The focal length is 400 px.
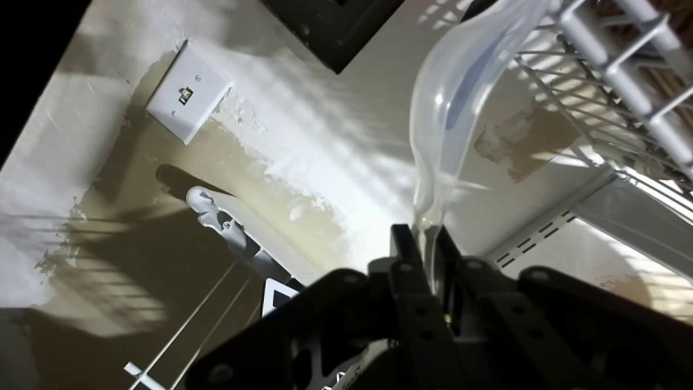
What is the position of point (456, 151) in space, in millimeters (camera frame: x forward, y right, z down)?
(156, 42, -18)

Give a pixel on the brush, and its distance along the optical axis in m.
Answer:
(440, 113), 0.151 m

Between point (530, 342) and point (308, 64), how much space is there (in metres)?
0.43

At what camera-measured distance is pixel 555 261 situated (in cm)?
51.3

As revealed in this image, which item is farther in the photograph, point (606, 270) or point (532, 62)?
point (606, 270)

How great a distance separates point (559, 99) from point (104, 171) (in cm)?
59.3

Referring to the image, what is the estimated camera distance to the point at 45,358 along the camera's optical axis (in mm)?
717

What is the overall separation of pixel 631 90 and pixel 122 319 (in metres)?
0.75

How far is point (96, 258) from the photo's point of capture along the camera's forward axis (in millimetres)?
619

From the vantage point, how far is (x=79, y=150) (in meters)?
0.55

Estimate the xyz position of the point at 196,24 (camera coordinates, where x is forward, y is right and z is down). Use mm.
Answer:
(467, -180, -204)

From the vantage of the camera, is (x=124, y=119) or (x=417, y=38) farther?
(x=124, y=119)

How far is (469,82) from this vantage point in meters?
0.15

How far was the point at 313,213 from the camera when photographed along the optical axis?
1.772 ft

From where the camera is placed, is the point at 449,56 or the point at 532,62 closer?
the point at 449,56

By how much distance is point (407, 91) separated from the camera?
0.47m

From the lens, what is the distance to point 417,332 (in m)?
0.09

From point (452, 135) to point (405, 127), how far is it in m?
0.33
